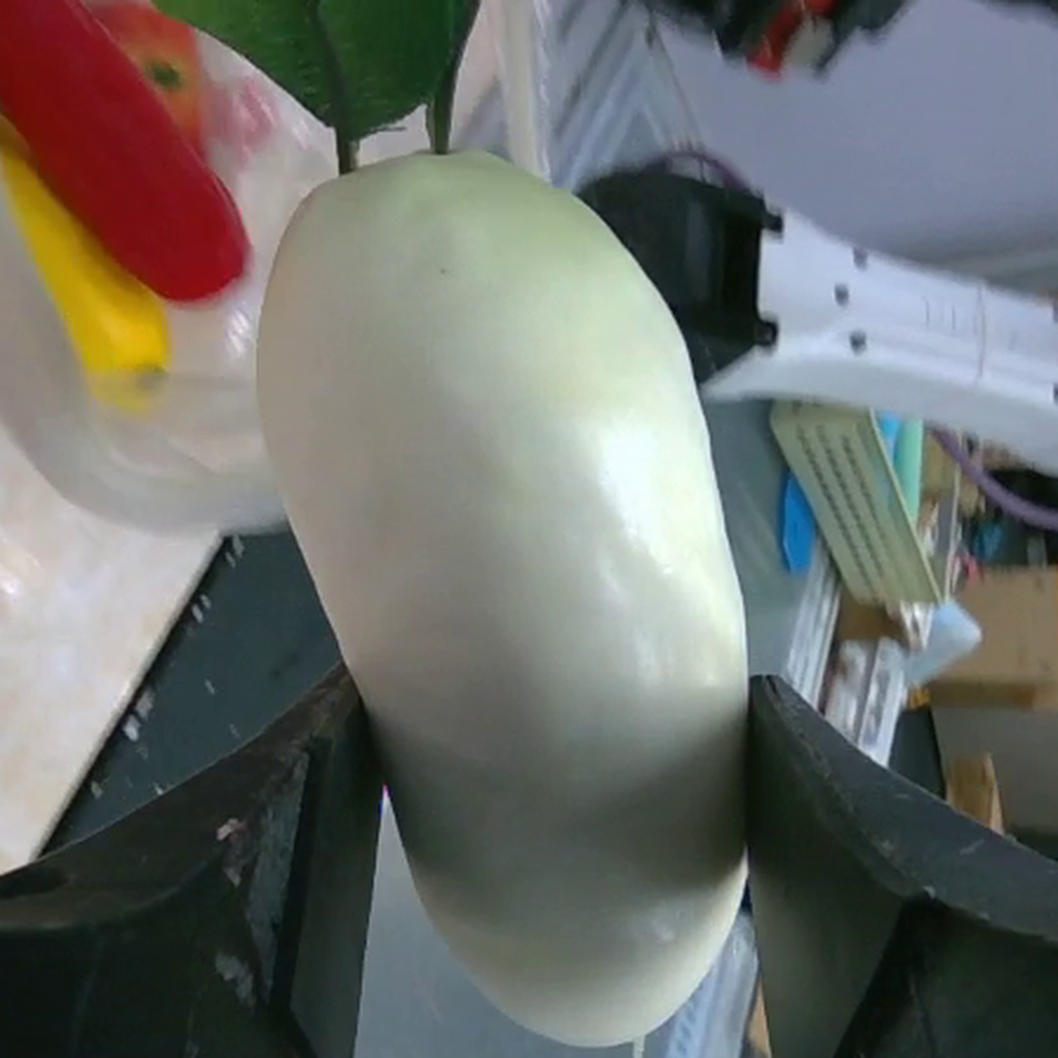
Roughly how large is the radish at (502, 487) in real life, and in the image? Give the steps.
True size ~ 11.7 cm
Edge pixels: (407, 159), (658, 1024)
Apparent size = sqrt((658 - 407)**2 + (1024 - 159)**2) = 901 px
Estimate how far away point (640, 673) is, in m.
0.119
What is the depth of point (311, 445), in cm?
11.7
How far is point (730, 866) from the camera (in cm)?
13.7
